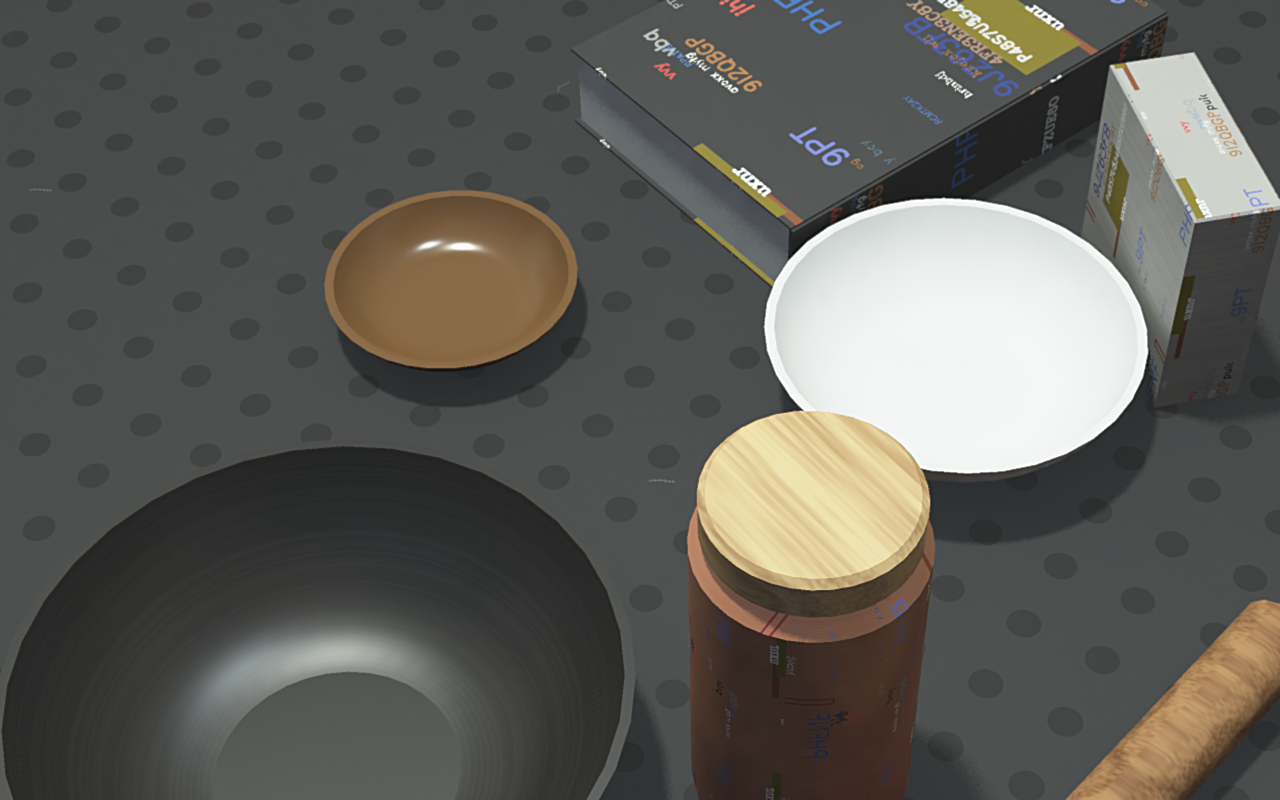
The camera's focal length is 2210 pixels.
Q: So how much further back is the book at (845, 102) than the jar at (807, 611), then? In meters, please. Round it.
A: Approximately 0.25 m
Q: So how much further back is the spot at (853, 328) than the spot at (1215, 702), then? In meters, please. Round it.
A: Approximately 0.13 m
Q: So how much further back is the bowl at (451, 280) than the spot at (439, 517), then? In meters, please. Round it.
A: Approximately 0.11 m
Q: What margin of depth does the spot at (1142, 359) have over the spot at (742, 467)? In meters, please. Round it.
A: Approximately 0.15 m
